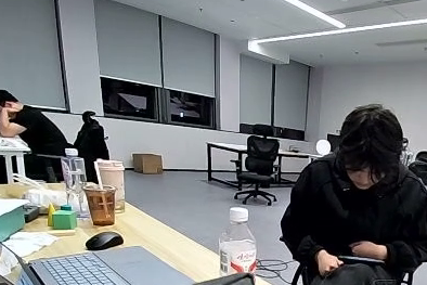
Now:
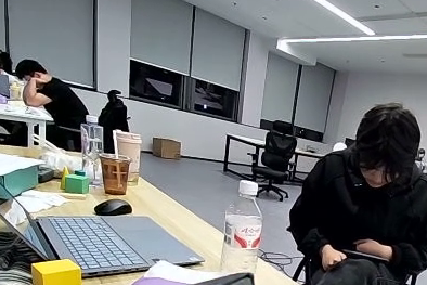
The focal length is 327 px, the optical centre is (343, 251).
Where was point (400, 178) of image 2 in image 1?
[387, 177]
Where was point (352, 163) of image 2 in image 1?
[338, 167]
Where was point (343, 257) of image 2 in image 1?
[339, 262]
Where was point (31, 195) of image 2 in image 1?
[20, 237]
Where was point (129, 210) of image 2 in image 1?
[121, 241]
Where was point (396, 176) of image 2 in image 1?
[382, 175]
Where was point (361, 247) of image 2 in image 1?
[356, 249]
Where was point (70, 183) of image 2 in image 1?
[58, 220]
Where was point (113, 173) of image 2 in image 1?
[99, 205]
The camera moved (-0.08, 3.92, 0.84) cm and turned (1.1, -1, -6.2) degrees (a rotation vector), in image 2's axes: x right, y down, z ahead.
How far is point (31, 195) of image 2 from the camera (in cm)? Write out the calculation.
In image 1: (20, 237)
Lens distortion: small
Without the rotation = (20, 237) rotated by (-1.1, 1, 6.2) degrees = (35, 210)
Shift in y = 210 - 195 = 15 px
Pixels from centre = 210 - 251 = -41 px
Depth = (focal length * move down - pixels from centre * move ahead) / shift = (327 * 3.92 - (-41) * 0.84) / 15 = (1281.84 - (-34.44)) / 15 = 1316.28 / 15 = 87.8 cm
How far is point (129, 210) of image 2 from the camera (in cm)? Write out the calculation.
In image 1: (121, 241)
Lens distortion: small
Without the rotation = (121, 241) rotated by (-1.1, 1, 6.2) degrees = (131, 224)
Shift in y = 224 - 210 = 14 px
Pixels from centre = 224 - 251 = -27 px
Depth = (focal length * move down - pixels from centre * move ahead) / shift = (327 * 3.92 - (-27) * 0.84) / 14 = (1281.84 - (-22.68)) / 14 = 1304.52 / 14 = 93.2 cm
